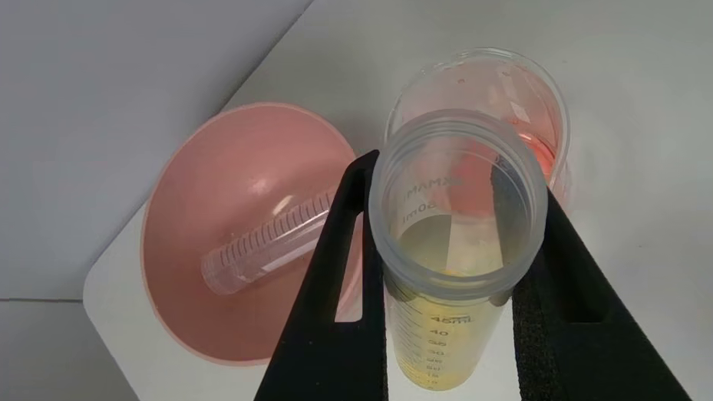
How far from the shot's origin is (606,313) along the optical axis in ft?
0.245

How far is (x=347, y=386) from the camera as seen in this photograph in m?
0.069

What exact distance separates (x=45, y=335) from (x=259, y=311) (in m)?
0.230

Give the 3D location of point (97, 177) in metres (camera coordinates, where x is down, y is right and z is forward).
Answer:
(-0.017, -0.185, 0.371)

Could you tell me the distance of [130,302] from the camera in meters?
0.408

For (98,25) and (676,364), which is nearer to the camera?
(676,364)

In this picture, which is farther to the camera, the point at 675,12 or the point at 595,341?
the point at 675,12

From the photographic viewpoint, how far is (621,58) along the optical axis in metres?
0.294

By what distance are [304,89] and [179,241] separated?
5.64 inches

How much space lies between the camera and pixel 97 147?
355mm

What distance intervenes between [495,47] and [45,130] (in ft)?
0.963

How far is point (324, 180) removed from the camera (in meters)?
0.329

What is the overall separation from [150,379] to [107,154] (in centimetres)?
17.1

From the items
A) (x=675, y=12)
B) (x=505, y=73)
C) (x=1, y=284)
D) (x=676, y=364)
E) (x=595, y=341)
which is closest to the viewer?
(x=595, y=341)

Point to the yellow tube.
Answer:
(449,261)

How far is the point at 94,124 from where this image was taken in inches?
13.38

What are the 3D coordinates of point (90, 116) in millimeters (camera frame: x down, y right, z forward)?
(-55, -172, 335)

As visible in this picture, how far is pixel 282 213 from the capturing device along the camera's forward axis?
0.348 metres
